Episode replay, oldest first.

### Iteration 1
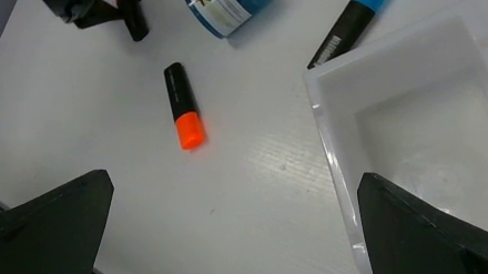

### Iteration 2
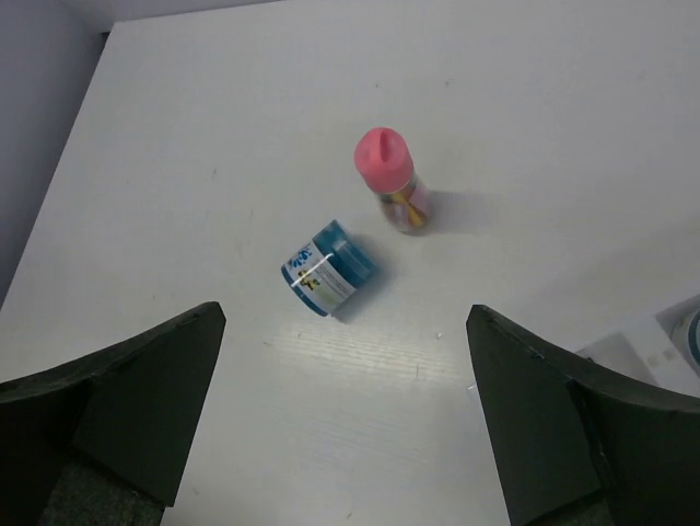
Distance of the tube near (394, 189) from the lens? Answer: 13.5 in
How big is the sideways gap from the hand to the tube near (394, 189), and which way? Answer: right 1.3 in
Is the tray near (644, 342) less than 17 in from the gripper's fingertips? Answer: yes
